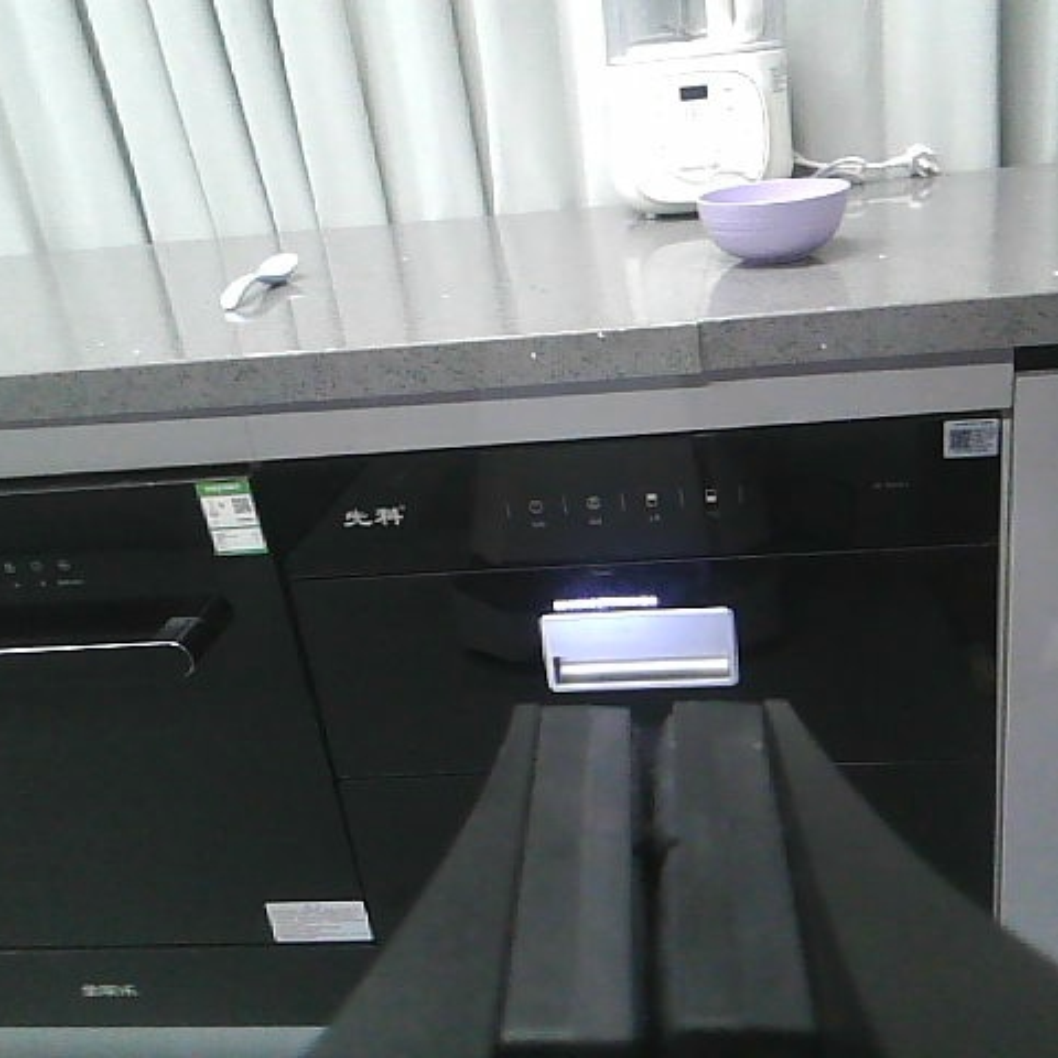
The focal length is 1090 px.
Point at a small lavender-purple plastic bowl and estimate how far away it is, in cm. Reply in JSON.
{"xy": [770, 221], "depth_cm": 91.2}
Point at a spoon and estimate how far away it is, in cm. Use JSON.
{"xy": [276, 270], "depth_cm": 109.9}
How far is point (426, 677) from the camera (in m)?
0.962
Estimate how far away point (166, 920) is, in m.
1.082
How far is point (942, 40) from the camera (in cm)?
131.0
